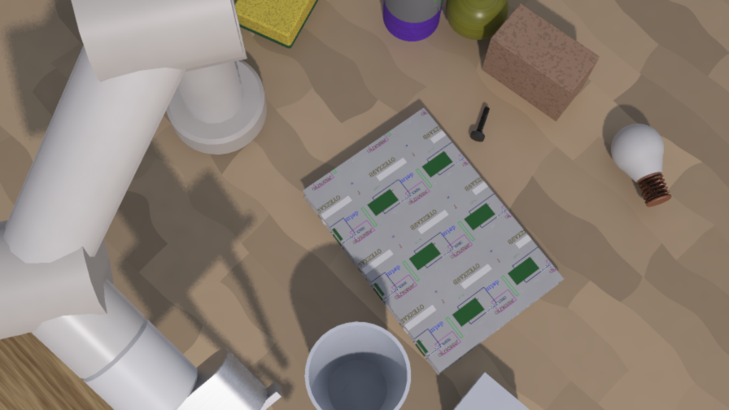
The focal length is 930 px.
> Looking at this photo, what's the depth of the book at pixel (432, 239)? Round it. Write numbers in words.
thirty-five inches
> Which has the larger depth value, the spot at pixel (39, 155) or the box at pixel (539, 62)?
the box at pixel (539, 62)
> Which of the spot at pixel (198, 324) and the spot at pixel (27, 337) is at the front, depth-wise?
the spot at pixel (198, 324)
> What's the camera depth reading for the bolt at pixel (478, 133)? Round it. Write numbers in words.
thirty-six inches
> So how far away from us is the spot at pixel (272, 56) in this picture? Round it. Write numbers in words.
thirty-eight inches
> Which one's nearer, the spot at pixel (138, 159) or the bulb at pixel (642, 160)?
the spot at pixel (138, 159)
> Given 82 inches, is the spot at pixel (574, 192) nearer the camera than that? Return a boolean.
true
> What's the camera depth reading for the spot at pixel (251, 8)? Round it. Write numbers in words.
thirty-seven inches
